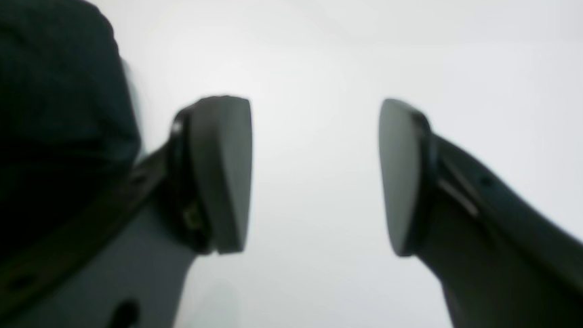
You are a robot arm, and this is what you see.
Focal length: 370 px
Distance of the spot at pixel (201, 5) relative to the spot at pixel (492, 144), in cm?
The distance is about 21.1 centimeters.

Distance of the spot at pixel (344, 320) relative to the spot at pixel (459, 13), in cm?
The distance is about 22.4 centimeters.

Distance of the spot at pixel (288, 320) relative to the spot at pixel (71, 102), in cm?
The distance is about 14.9 centimeters.

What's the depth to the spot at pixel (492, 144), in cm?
Its depth is about 21.7 centimeters.

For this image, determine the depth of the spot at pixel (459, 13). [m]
0.261 meters.

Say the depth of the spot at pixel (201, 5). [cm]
25.7 centimeters or so.

